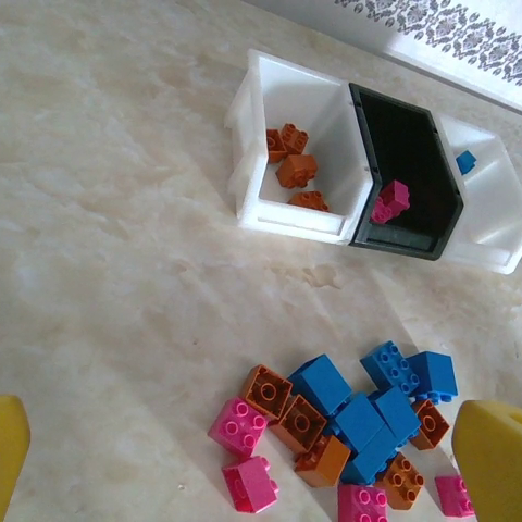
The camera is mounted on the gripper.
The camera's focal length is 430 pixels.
**Question:** If the picture were gradually cropped from its right side, which of the blue brick @ (386,364) or the magenta brick @ (238,426) would survive longer?
**Answer:** the magenta brick

**Question:** If you stuck a marker halfway between the orange-brown lego brick @ (299,429) and the blue brick @ (386,364), which side of the marker would the blue brick @ (386,364) be on, right or left?
**Answer:** right

